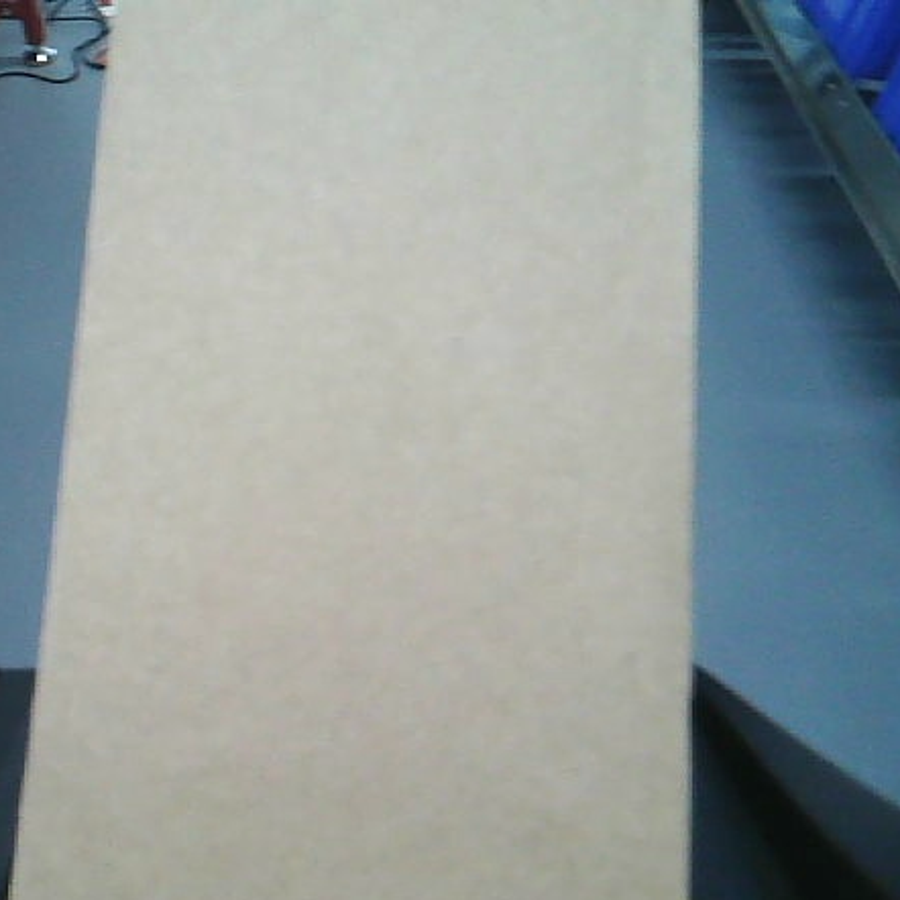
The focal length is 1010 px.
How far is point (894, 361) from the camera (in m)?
1.537
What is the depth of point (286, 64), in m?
0.084
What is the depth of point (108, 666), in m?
0.078
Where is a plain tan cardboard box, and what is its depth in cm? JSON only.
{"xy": [379, 469], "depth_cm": 7.9}
